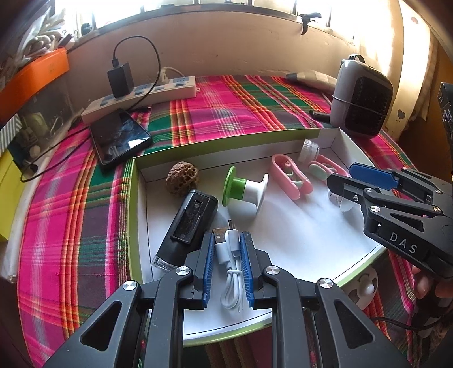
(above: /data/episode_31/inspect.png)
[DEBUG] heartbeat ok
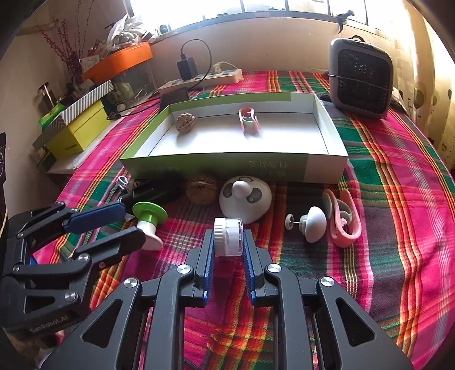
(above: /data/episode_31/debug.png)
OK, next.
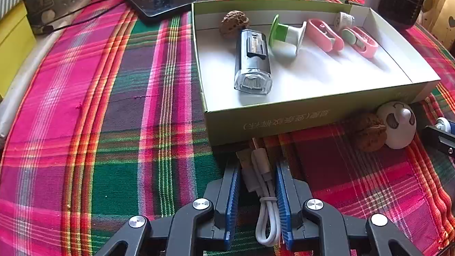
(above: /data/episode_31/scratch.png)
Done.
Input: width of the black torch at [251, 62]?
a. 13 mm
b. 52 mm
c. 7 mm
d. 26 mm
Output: d. 26 mm
